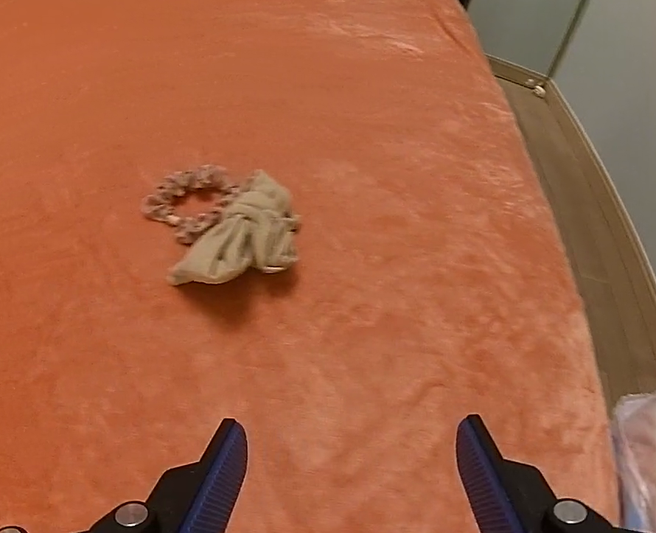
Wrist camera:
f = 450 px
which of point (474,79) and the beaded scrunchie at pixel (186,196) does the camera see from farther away point (474,79)
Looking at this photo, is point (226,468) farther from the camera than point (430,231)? No.
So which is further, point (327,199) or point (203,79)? point (203,79)
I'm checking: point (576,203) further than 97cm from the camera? Yes.
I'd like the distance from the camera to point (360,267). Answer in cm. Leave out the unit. 34.5
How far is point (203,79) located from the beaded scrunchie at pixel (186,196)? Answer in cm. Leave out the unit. 18.9
